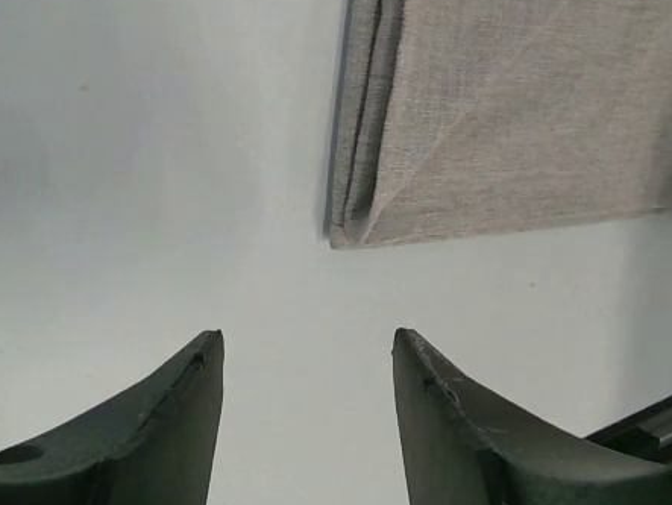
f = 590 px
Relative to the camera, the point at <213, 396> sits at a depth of 13.3 centimetres.
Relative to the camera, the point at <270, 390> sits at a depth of 24.2 centimetres.
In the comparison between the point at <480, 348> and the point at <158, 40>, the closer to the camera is the point at <158, 40>.
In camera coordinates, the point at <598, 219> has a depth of 31.4 centimetres.
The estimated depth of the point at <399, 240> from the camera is 24.6 centimetres.
